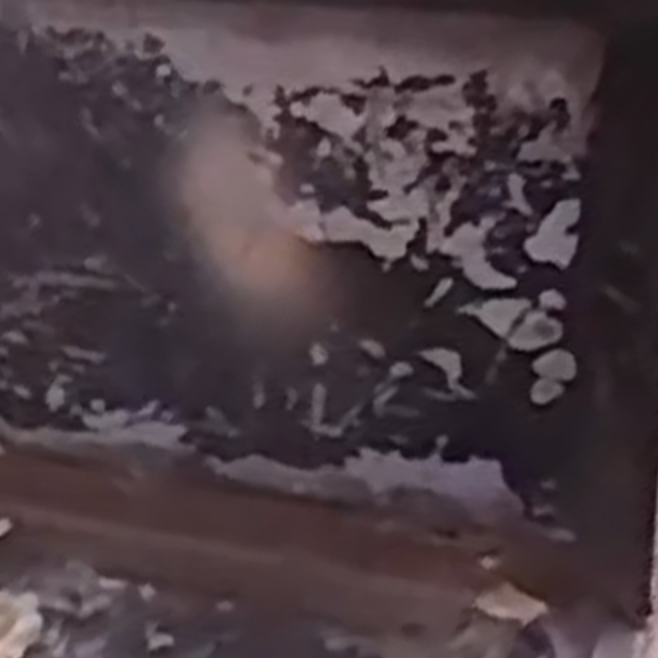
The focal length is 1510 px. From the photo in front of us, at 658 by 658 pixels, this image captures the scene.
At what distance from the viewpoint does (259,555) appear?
577 mm

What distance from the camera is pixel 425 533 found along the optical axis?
548 millimetres

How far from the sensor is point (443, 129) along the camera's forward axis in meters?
0.468

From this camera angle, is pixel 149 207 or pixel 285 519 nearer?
pixel 149 207

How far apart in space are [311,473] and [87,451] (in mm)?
90

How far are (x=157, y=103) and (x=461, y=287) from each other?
116 millimetres

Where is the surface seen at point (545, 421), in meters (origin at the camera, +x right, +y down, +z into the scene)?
(0.071, 0.030, 0.510)

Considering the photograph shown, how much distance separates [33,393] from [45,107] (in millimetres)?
120

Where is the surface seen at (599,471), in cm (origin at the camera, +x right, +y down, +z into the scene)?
(8.9, 4.6, 51.4)

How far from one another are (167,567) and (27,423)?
0.079m

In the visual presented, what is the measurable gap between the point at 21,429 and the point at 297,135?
0.591ft

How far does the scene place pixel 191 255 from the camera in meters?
0.518

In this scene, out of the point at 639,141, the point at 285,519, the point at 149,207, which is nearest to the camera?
the point at 639,141

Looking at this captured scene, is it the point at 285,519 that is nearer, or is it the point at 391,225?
the point at 391,225

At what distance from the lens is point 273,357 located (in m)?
0.528

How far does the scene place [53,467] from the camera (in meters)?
0.590

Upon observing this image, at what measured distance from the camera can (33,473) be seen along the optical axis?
1.947 ft

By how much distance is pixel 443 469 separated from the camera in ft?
1.748

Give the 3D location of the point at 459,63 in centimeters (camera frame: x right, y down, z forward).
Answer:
(4.0, -8.1, 45.9)

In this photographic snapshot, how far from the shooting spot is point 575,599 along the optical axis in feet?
1.780

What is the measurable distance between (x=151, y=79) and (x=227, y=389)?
11.8 centimetres

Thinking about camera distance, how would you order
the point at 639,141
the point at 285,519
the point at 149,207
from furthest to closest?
1. the point at 285,519
2. the point at 149,207
3. the point at 639,141

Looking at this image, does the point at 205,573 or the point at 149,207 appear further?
the point at 205,573
